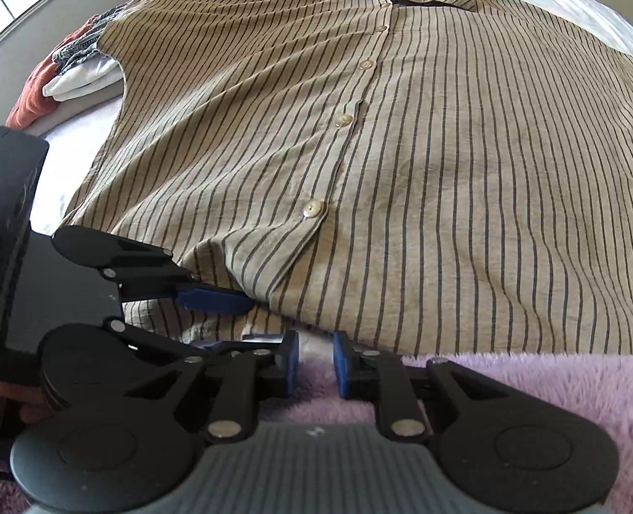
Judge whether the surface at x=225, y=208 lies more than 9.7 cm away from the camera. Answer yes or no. Yes
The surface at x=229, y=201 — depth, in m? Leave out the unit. 0.235
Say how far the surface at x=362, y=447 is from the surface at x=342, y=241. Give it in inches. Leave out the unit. 6.3
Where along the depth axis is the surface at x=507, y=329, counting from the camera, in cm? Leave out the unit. 15.2
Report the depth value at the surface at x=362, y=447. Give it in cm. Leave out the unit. 5.0
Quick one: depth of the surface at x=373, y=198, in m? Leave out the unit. 0.210
